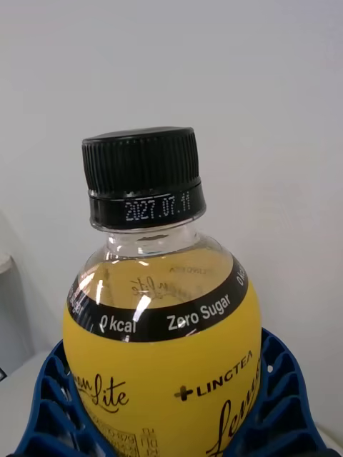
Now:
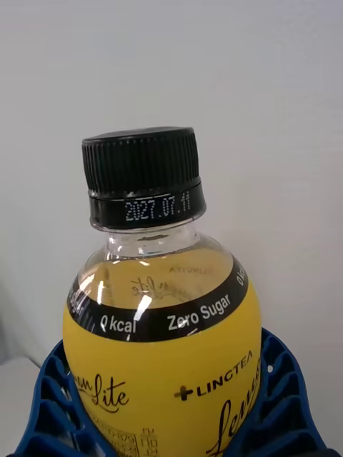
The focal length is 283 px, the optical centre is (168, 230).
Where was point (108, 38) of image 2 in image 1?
[150, 60]
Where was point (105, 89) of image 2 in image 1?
[145, 105]
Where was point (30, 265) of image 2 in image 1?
[60, 265]
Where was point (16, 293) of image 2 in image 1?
[44, 291]
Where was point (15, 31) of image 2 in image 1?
[57, 51]
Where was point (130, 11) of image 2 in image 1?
[172, 37]
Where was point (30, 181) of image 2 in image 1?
[64, 187]
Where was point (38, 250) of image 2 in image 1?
[69, 252]
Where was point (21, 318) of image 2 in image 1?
[48, 315]
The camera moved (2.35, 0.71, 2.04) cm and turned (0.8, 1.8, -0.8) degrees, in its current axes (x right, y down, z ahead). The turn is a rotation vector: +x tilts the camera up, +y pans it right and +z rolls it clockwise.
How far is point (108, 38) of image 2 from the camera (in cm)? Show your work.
Same point in image 1: (150, 60)
Lens distortion: too large to triangulate
Estimated depth ≈ 19.9 cm
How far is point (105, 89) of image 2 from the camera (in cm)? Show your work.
Same point in image 1: (145, 105)
Lens distortion: small
Corrected for the turn = (145, 105) rotated by (-0.8, -1.8, 0.8) degrees = (138, 109)
Disparity in x = 138 − 105 = 33 px
Pixels from centre = 138 − 168 = -30 px
Depth = (focal length × move right − pixels from centre × move ahead) / disparity = (283 × 2.35 − (-30) × 2.04) / 33 = (665.05 − (-61.2)) / 33 = 726.25 / 33 = 22.0 cm
